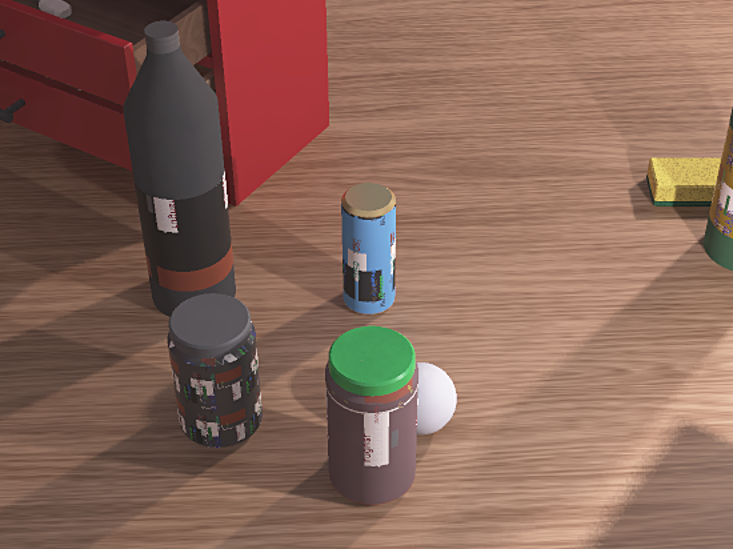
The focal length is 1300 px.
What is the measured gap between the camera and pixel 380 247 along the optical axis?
4.172ft

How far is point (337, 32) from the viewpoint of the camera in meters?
1.759

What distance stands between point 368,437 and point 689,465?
307 mm

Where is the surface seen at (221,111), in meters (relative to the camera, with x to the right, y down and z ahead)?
(-0.155, -0.174, 1.393)

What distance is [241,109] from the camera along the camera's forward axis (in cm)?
141.1

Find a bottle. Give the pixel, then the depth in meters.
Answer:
[179,175], 1.208 meters

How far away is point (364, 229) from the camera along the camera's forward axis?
4.116 feet

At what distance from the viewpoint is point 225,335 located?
112.0 cm

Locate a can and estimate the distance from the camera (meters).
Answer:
(368, 248), 1.269 meters

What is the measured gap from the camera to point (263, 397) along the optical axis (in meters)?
1.243

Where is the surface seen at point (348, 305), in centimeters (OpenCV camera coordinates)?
(-1.8, 3.2, 133.2)

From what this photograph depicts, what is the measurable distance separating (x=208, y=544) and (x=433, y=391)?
241 mm

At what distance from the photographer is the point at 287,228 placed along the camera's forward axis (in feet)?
4.725

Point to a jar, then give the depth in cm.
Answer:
(372, 415), 106.1 cm

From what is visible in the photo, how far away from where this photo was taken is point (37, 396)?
1245mm
